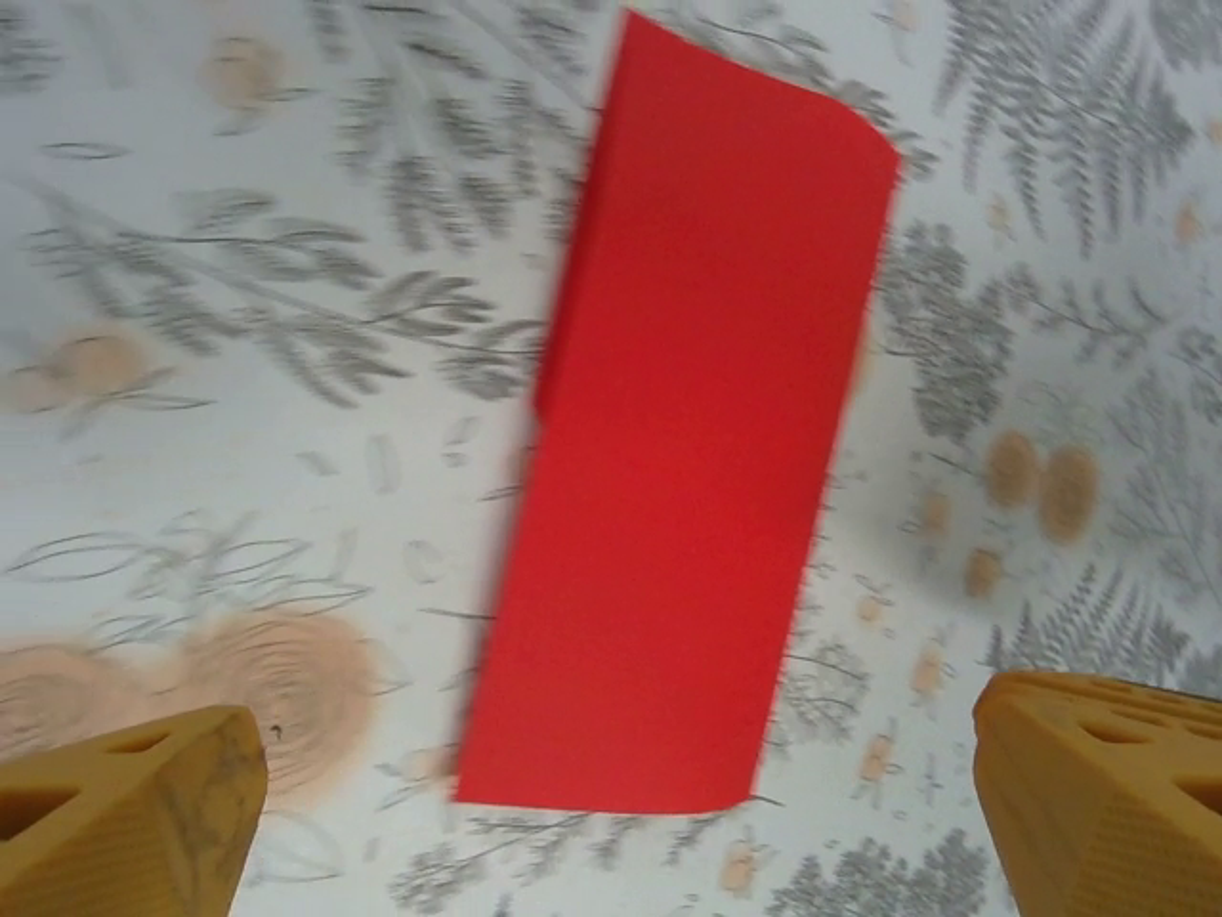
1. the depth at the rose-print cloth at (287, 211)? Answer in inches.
It's about 6.0 in away.
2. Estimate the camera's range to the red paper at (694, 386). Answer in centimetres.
Approximately 20.0 cm.
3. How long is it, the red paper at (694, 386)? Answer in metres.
Roughly 0.202 m at its longest.
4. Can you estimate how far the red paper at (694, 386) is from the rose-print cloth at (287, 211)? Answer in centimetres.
approx 10.6 cm
